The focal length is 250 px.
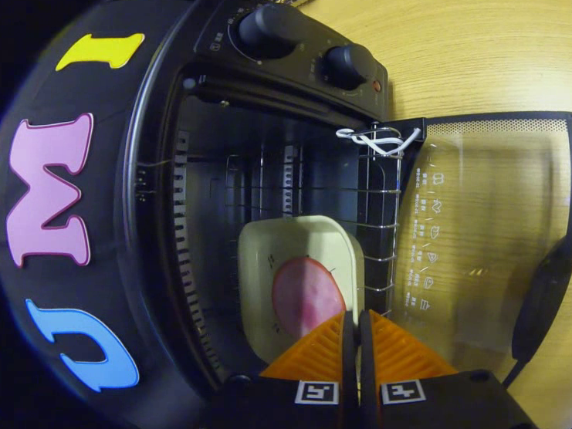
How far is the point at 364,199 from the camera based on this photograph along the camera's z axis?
0.612 feet

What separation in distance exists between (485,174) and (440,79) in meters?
0.11

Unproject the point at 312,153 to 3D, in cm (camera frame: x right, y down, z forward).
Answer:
(2.4, -6.9, 24.6)

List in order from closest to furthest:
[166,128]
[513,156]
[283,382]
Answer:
1. [283,382]
2. [166,128]
3. [513,156]

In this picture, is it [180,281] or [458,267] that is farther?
[458,267]

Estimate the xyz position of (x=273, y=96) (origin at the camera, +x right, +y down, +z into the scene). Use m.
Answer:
(-0.010, -0.070, 0.120)

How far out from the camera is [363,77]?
131mm

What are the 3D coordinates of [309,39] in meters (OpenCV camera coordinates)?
(0.004, -0.118, 0.116)

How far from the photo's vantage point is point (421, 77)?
17.2cm

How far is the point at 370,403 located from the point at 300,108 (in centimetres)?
16.1

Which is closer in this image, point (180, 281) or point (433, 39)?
point (180, 281)

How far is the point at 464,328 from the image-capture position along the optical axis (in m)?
0.16

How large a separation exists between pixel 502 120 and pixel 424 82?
0.10 m

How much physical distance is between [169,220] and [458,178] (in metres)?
0.19

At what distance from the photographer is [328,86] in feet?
0.44

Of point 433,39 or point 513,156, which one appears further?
point 433,39

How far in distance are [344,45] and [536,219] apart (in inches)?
7.82

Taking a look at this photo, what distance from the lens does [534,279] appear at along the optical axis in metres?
0.11

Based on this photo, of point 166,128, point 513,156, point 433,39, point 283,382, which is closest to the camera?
point 283,382

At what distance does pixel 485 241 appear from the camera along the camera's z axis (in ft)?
0.49

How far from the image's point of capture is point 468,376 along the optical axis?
5.0 cm

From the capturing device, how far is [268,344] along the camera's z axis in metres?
0.21

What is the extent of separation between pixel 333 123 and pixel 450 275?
0.548 ft
